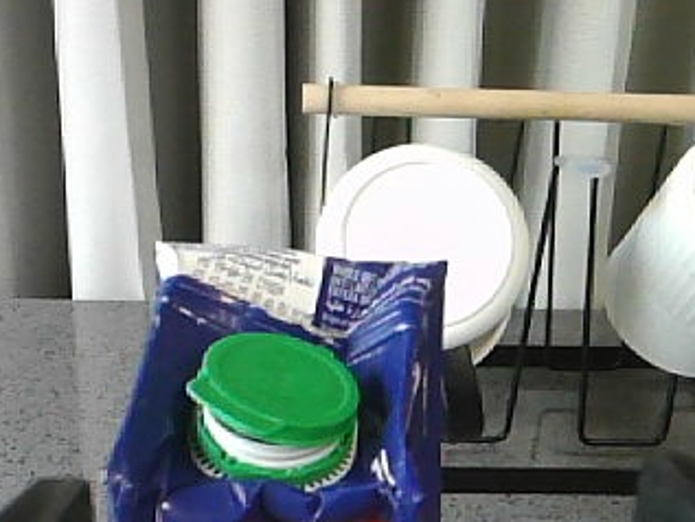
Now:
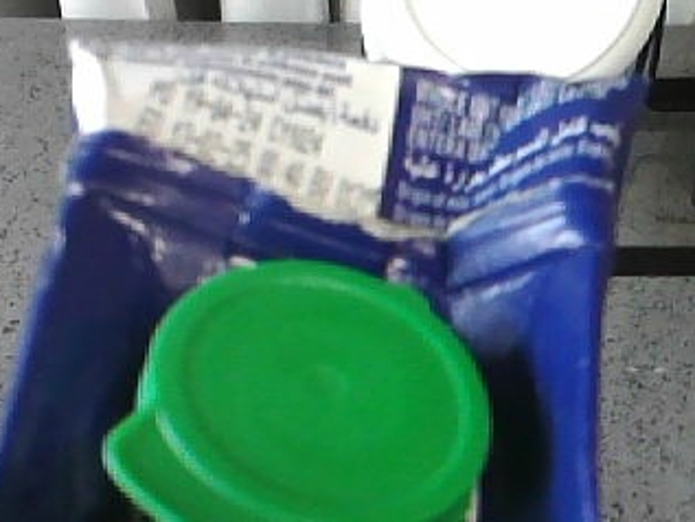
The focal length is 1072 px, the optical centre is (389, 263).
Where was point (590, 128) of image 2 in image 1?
[416, 279]
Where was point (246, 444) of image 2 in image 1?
[246, 391]
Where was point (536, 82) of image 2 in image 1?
[394, 265]
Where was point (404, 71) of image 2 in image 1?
[327, 258]
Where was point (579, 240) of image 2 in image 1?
[407, 326]
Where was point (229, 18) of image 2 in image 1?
hidden
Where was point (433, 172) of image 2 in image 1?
[341, 308]
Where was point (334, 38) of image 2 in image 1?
hidden
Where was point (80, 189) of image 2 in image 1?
[166, 299]
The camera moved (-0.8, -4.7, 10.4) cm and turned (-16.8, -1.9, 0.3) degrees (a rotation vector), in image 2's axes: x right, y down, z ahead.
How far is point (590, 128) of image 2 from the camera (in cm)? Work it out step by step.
In image 1: (416, 279)
Lens distortion: small
Corrected for the turn = (416, 279) rotated by (16.8, 1.9, -0.3) degrees = (453, -44)
Disparity in y = -44 − 128 = -172 px
Pixels from centre = -44 − 263 = -307 px
Depth = (focal length × move down − pixels from centre × move ahead) ÷ disparity = (1072 × (-4.7) − (-307) × 10.4) ÷ (-172) = (-5038.4 − (-3192.8)) ÷ (-172) = -1845.6 ÷ (-172) = 10.7 cm
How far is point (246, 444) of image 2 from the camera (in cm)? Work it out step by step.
In image 1: (246, 391)
Lens distortion: small
Corrected for the turn = (246, 391) rotated by (16.8, 1.9, -0.3) degrees = (281, 75)
Disparity in y = 75 − 444 = -369 px
Pixels from centre = 75 − 263 = -188 px
Depth = (focal length × move down − pixels from centre × move ahead) ÷ disparity = (1072 × (-4.7) − (-188) × 10.4) ÷ (-369) = (-5038.4 − (-1955.2)) ÷ (-369) = -3083.2 ÷ (-369) = 8.4 cm
